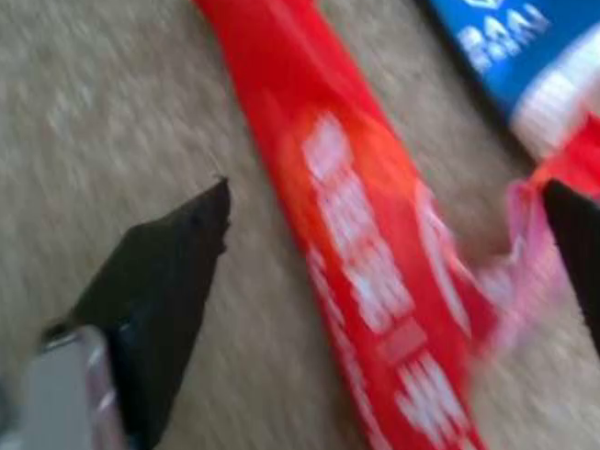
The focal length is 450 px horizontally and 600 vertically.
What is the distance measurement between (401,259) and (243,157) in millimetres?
60

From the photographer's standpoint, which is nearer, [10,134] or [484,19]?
[10,134]

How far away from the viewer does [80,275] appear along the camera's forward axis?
0.387 ft

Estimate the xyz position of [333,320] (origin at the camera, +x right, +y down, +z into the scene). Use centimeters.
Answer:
(0.9, 1.9, 11.8)

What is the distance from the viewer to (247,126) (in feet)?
0.496

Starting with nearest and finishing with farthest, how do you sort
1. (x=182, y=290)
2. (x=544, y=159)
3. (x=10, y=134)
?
(x=182, y=290) → (x=10, y=134) → (x=544, y=159)

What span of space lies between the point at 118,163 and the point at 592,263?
12.7 cm

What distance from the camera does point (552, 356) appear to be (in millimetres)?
147

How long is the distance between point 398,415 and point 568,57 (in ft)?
0.393

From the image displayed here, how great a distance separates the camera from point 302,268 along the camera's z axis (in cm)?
13.6

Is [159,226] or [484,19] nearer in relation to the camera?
[159,226]

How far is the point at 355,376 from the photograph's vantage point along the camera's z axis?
0.113 m

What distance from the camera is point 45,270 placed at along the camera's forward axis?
0.116 m

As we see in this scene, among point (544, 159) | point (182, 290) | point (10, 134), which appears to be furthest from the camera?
point (544, 159)

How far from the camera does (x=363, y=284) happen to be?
0.114 m

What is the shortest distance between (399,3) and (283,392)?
0.150 m

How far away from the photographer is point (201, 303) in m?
0.107

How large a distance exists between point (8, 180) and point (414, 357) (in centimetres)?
10.9

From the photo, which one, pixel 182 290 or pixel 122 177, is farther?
pixel 122 177

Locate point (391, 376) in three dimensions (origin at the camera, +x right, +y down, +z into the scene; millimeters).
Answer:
(23, 28, 109)

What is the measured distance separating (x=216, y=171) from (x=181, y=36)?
0.044 meters

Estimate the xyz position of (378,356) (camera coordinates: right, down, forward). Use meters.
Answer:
(0.020, 0.025, 0.111)

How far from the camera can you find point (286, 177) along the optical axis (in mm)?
129
